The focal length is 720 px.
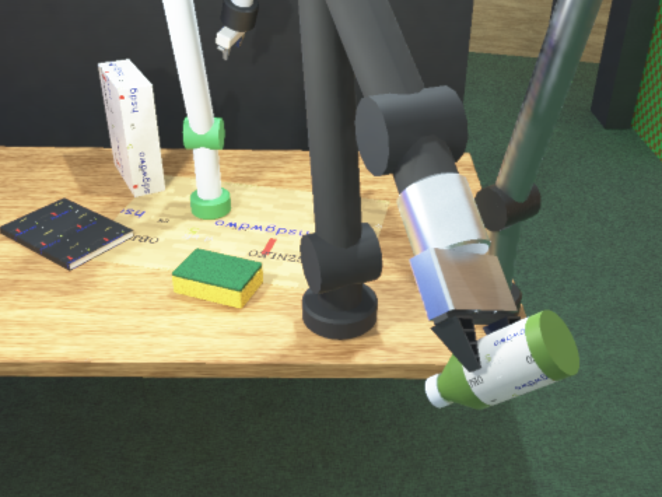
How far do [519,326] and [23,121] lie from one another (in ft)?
4.75

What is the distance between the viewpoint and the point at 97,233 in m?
1.21

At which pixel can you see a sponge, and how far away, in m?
(217, 277), 1.060 m

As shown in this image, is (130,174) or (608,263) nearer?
(130,174)

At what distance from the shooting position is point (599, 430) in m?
1.74

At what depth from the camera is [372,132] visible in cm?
71.7

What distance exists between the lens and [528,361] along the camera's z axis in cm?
59.7

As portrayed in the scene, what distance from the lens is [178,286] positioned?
107.9cm

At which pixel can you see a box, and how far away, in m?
[132,126], 1.267 m

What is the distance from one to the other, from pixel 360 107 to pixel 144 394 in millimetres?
1324

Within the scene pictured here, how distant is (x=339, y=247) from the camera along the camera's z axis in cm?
94.5

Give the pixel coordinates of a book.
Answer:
(66, 233)

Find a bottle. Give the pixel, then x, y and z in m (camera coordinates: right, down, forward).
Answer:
(510, 364), at (0.152, 0.099, 0.608)

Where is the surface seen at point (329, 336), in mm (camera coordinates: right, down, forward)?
(-2, 122, 995)

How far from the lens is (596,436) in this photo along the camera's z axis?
1722 mm

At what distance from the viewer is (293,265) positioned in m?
1.15

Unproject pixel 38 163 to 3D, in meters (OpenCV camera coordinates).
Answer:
(-0.588, -0.172, 1.457)

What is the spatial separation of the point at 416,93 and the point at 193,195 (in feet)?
2.13

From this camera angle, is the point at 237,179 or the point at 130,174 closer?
the point at 130,174

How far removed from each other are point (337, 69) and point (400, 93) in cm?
16.2

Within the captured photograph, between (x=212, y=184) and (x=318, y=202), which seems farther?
(x=212, y=184)
